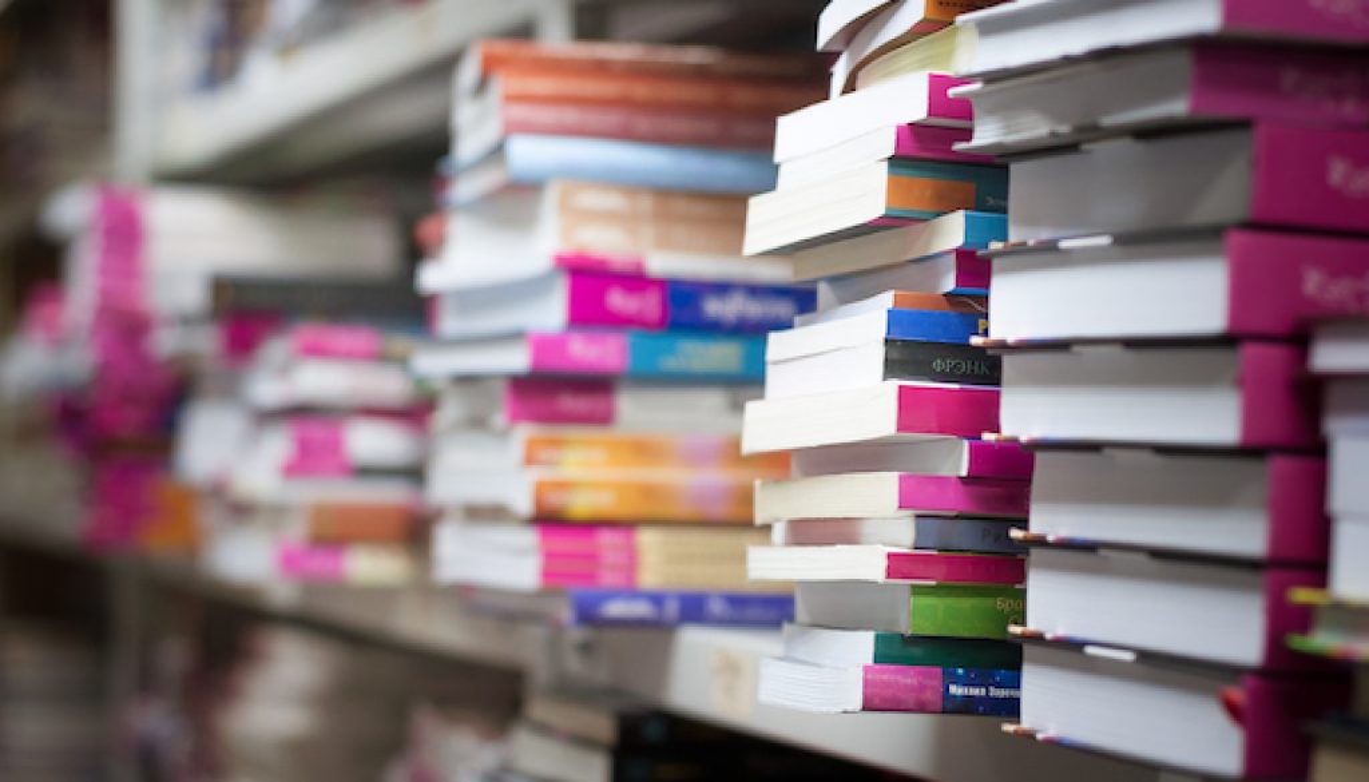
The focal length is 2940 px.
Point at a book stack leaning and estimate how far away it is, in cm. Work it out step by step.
Position in the image: (606, 329)
Edges: (592, 620), (618, 46)
Size in the image = sqrt((618 - 592)^2 + (620 - 46)^2) = 575 px
True size: about 32.4 cm
Distance from the camera = focal length * true size / size in the image = 2940 * 32.4 / 575 = 165.7 cm
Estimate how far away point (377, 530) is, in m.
2.088
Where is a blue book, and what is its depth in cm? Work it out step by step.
Position in the image: (637, 163)
Edges: (459, 177), (774, 174)
Size in the image = sqrt((774 - 459)^2 + (177 - 174)^2) = 315 px
True size: about 17.7 cm
Distance from the camera = focal length * true size / size in the image = 2940 * 17.7 / 315 = 165.2 cm
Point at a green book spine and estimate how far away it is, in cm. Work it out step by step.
Position in the image: (947, 653)
Edges: (875, 648), (1022, 657)
Size in the image = sqrt((1022 - 875)^2 + (657 - 648)^2) = 147 px
True size: about 6.4 cm
Distance from the camera = focal length * true size / size in the image = 2940 * 6.4 / 147 = 128.0 cm
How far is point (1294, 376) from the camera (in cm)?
114.2
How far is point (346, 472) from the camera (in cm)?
211.0
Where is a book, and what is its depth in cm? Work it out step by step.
Position in the image: (615, 304)
Edges: (432, 308), (814, 301)
Size in the image = sqrt((814 - 432)^2 + (308 - 301)^2) = 382 px
True size: about 21.4 cm
Distance from the camera = focal length * true size / size in the image = 2940 * 21.4 / 382 = 164.7 cm
